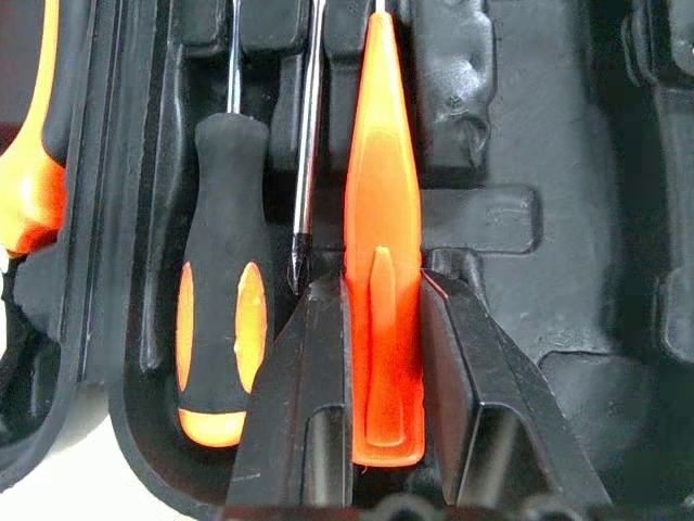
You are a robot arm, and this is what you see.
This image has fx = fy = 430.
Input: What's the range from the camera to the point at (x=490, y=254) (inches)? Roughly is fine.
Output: 4 inches
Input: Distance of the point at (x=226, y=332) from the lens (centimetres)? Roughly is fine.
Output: 10 centimetres
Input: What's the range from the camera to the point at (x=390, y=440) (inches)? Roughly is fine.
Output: 3 inches
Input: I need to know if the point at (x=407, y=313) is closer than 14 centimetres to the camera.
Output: yep
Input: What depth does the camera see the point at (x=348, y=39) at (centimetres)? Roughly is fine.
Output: 10 centimetres
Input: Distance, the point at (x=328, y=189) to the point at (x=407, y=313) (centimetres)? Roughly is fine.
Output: 4 centimetres
